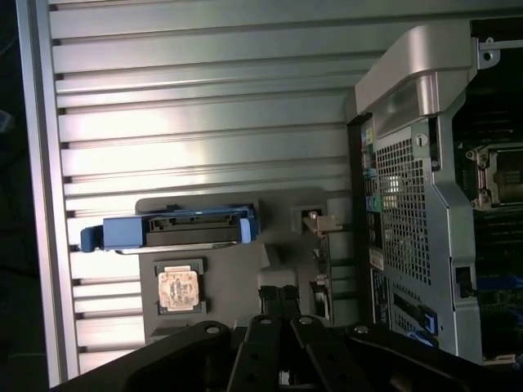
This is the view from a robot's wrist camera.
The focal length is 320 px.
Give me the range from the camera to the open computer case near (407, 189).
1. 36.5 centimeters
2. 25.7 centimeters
2
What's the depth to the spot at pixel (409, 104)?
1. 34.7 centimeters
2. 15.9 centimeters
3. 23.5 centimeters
3
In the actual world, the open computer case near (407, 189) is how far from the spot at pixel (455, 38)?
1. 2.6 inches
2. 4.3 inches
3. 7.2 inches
2
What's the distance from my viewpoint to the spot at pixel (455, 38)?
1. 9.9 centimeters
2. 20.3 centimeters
2
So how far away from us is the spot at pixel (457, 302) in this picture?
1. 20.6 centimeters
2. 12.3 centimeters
1
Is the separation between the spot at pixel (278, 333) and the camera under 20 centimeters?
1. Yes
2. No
1
